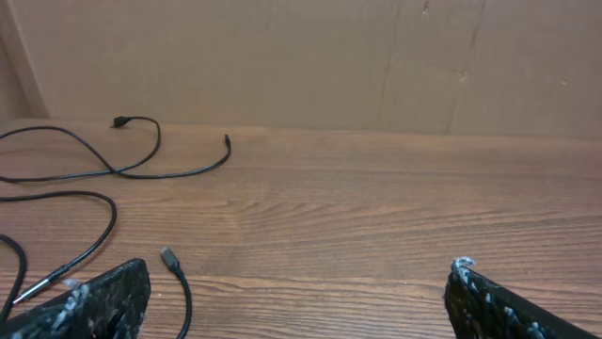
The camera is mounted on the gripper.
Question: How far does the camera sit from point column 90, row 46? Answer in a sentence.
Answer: The scene depth at point column 90, row 46 is 55.0 centimetres.

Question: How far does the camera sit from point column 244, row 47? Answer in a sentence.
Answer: The scene depth at point column 244, row 47 is 55.1 centimetres.

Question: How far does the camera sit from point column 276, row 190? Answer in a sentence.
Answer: The scene depth at point column 276, row 190 is 42.8 centimetres.

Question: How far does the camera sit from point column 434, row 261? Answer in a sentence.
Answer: The scene depth at point column 434, row 261 is 32.5 centimetres.

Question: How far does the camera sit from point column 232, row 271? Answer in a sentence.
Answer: The scene depth at point column 232, row 271 is 30.4 centimetres.

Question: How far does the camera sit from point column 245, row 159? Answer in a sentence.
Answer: The scene depth at point column 245, row 159 is 50.0 centimetres.

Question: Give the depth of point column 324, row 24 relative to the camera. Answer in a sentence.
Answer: Point column 324, row 24 lies at roughly 53.1 centimetres from the camera.

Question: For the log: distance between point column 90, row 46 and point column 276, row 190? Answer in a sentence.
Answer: The real-world distance between point column 90, row 46 and point column 276, row 190 is approximately 44.7 centimetres.

